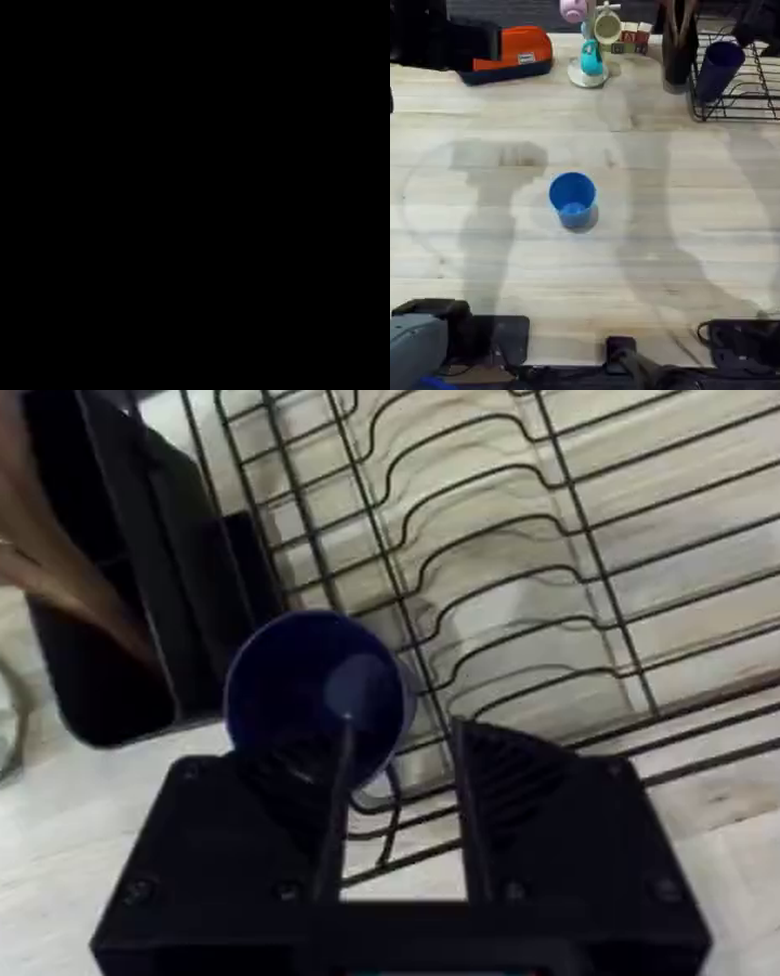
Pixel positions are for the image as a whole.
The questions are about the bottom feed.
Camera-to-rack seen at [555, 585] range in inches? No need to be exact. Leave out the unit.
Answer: 14
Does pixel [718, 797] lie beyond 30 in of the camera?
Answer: No.
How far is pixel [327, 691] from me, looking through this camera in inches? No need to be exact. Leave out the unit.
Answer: 13
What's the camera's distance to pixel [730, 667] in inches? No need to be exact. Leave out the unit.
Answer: 13
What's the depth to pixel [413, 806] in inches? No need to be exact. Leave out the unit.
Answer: 14
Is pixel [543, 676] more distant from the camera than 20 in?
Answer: No.
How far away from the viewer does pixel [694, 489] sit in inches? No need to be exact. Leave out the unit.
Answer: 13
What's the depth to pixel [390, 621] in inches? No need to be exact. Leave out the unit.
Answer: 14
